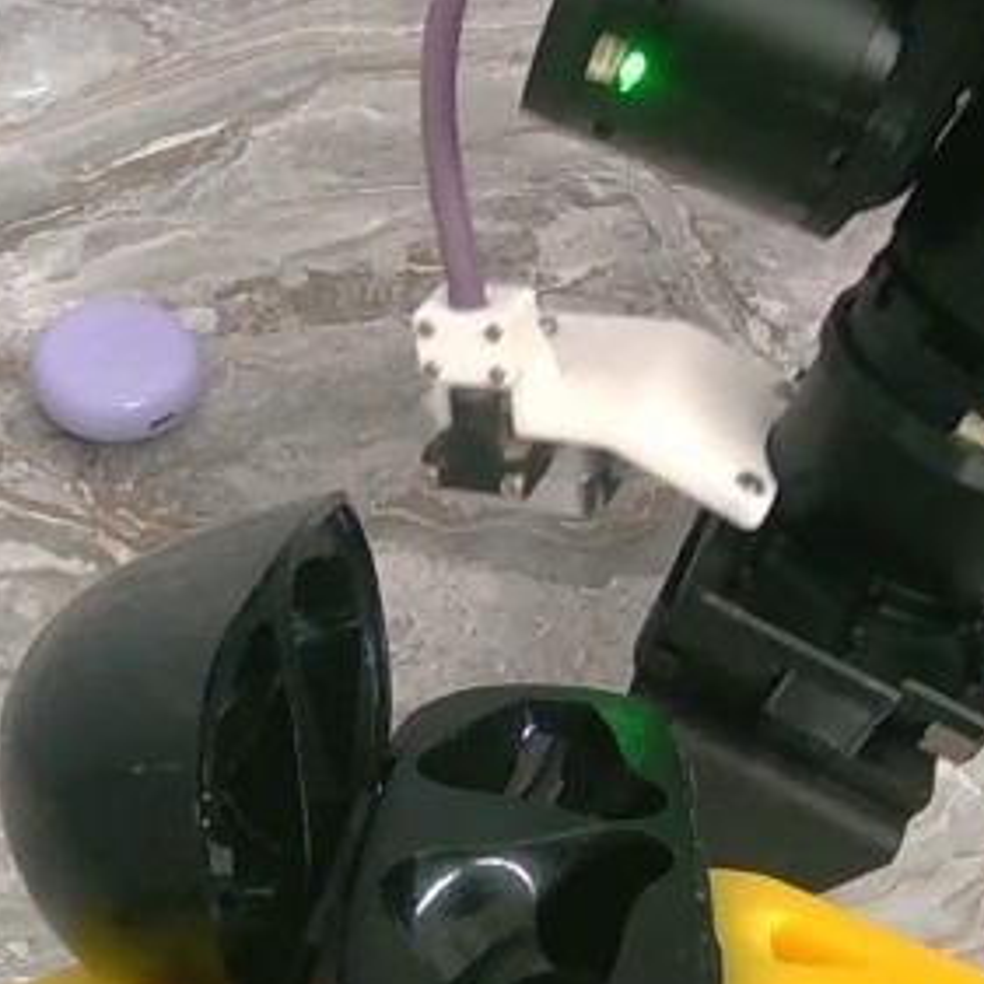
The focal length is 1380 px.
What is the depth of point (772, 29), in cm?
20.9
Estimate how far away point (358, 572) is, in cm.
9.6
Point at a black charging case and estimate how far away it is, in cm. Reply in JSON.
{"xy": [513, 919], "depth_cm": 7.7}
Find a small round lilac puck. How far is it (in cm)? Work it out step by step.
Position in the image: (117, 369)
Edges: (29, 371), (201, 371)
Span in pixels = 201 - 29 = 172 px
True span ~ 4.9 cm
Depth = focal length * true span / span in pixels = 1380 * 4.9 / 172 = 39.3 cm
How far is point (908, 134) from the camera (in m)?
0.214
